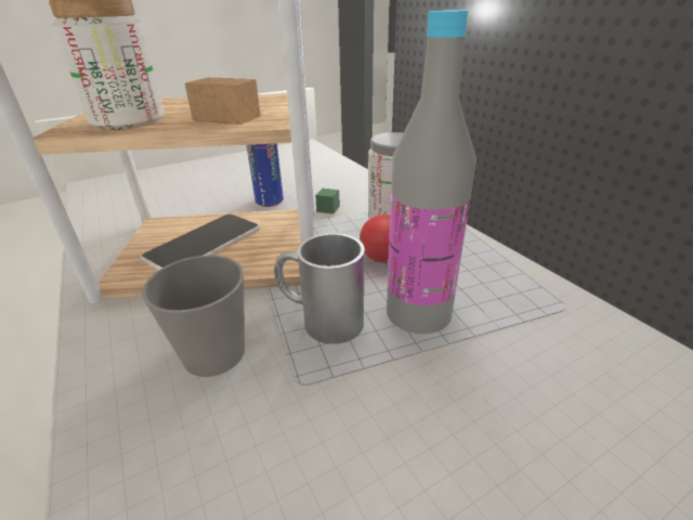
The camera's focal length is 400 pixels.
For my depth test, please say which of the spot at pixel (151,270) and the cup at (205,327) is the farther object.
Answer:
the spot at pixel (151,270)
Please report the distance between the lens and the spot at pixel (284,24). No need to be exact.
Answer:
about 0.36 meters
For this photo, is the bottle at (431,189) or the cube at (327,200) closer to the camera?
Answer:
the bottle
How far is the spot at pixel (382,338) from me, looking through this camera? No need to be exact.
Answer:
about 0.44 meters
